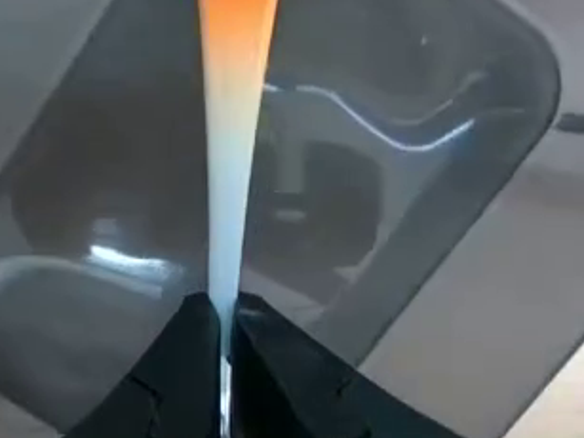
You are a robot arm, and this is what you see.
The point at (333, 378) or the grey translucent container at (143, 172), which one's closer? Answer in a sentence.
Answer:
Measured from the camera, the closer of the grey translucent container at (143, 172) and the point at (333, 378) is the point at (333, 378).
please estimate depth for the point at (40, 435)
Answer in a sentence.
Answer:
The scene depth at the point at (40, 435) is 184 mm.
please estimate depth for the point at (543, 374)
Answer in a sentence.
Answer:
The depth of the point at (543, 374) is 208 mm.
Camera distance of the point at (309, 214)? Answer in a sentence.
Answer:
Along the camera's viewing axis, the point at (309, 214) is 185 mm out.
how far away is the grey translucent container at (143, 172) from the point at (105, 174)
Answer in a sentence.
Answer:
The distance from the point at (105, 174) to the grey translucent container at (143, 172) is 11 mm.
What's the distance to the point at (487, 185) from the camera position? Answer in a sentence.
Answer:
In this image, the depth of the point at (487, 185) is roughly 192 mm.
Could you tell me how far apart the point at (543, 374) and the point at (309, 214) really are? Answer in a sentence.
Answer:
The point at (543, 374) and the point at (309, 214) sit about 90 mm from each other.
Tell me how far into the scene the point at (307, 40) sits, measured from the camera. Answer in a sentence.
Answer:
From the look of it, the point at (307, 40) is 176 mm from the camera.
